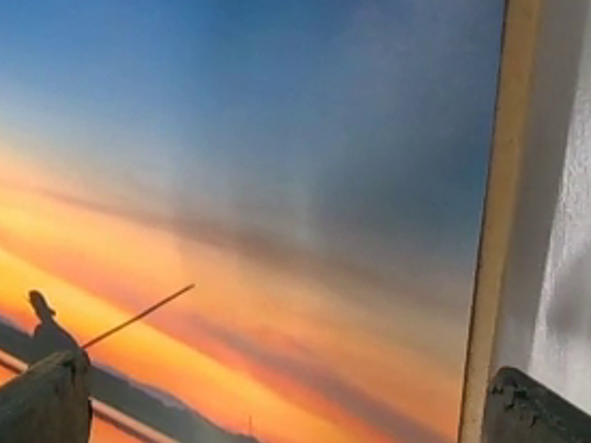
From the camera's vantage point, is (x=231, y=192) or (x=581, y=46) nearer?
(x=581, y=46)

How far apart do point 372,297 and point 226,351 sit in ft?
0.147

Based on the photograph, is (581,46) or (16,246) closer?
(581,46)

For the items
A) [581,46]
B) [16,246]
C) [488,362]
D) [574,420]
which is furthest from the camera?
[16,246]

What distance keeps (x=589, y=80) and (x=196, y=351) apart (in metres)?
0.109

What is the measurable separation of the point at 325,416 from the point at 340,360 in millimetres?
16

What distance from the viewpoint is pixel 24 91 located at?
204 millimetres

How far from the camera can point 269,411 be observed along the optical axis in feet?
0.630

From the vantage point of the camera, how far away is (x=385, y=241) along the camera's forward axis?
0.159 m

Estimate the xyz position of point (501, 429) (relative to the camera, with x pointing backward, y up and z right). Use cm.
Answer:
(-13.3, -3.3, 3.3)

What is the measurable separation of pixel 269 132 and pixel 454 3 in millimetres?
46

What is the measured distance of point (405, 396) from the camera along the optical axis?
0.168 m

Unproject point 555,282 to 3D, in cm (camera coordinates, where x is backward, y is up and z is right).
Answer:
(-15.0, -1.1, 4.7)

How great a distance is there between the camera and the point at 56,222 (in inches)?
8.43

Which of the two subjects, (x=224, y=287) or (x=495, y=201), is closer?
(x=495, y=201)

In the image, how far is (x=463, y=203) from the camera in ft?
0.482

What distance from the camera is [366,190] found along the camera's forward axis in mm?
158

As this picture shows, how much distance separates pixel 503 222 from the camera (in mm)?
146

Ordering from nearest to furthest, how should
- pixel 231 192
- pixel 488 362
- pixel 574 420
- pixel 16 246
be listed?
pixel 574 420, pixel 488 362, pixel 231 192, pixel 16 246

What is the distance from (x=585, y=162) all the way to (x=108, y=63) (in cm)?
10.2

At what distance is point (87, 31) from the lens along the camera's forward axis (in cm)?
18.5

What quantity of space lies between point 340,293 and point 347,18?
5.3cm

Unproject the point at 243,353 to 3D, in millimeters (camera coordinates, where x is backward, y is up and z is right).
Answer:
(-190, -30, -12)
